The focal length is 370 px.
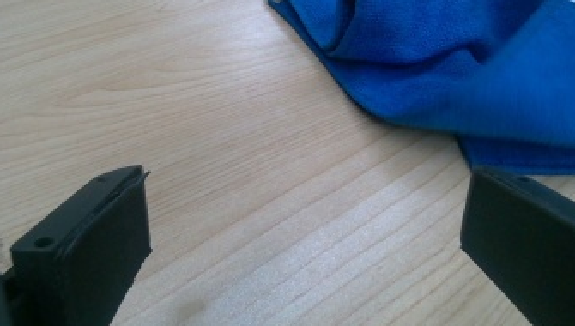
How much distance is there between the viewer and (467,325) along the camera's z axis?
14.0 cm

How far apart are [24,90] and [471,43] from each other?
23.5cm

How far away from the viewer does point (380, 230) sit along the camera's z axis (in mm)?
159

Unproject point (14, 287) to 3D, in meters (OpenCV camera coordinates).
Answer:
(-0.045, 0.021, 0.059)

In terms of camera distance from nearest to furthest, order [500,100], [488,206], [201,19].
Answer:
[488,206], [500,100], [201,19]

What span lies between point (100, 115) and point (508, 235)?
0.571 feet

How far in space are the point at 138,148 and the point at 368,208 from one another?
108 mm

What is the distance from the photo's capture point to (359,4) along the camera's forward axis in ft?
0.604

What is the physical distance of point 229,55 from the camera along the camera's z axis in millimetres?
214

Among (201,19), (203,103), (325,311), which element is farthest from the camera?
(201,19)

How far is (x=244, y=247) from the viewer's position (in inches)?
5.80

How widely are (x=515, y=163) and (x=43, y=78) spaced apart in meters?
0.244

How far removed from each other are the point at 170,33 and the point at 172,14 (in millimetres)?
19

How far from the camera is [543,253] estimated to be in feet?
0.240

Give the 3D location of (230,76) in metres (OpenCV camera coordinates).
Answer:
(-0.032, -0.048, 0.204)

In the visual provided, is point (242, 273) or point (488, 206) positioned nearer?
point (488, 206)

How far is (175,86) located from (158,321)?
11.8cm

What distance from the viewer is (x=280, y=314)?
0.441ft

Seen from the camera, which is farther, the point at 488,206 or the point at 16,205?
the point at 16,205

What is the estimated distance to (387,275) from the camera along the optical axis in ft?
0.485

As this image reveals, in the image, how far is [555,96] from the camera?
0.169 m

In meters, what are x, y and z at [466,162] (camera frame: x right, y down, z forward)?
(0.086, 0.000, 0.186)
